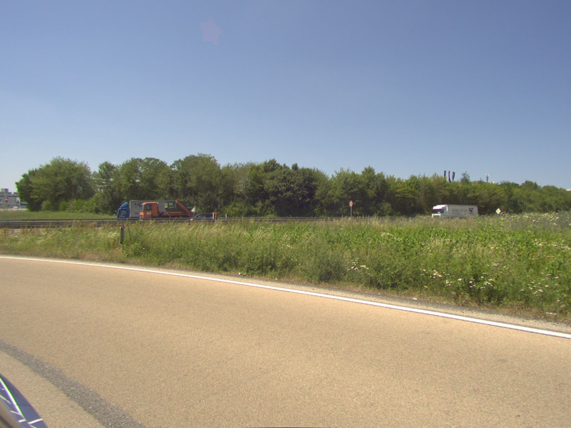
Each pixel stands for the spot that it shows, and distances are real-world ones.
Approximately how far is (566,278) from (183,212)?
153 feet

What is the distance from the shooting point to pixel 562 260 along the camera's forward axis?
20.3ft

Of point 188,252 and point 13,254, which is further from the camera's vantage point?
point 13,254

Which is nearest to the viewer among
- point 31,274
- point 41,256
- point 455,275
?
point 455,275

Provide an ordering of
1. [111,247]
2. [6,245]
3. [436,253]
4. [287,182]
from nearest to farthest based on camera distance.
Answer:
[436,253]
[111,247]
[6,245]
[287,182]

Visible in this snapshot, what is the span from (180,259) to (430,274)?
6.54 m

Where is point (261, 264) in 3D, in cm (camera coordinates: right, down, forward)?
(-54, 109, 789)

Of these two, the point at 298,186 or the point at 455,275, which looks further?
the point at 298,186

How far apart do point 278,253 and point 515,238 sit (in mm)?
6102

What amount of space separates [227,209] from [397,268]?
2905 inches

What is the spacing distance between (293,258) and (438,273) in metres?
3.25

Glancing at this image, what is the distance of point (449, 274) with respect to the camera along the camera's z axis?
241 inches

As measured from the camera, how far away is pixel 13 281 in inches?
313

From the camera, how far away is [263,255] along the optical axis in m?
8.54

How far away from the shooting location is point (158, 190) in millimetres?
80070

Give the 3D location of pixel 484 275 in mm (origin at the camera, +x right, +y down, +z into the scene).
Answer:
(3123, 943, 5573)

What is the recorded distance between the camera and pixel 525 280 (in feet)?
17.7

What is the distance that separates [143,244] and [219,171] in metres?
70.5

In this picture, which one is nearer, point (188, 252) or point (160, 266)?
point (160, 266)

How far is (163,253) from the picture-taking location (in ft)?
32.2

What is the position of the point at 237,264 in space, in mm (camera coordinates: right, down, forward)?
(-1173, 1180, 8635)

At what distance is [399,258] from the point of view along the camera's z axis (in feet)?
24.7

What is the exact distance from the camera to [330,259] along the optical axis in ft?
23.6
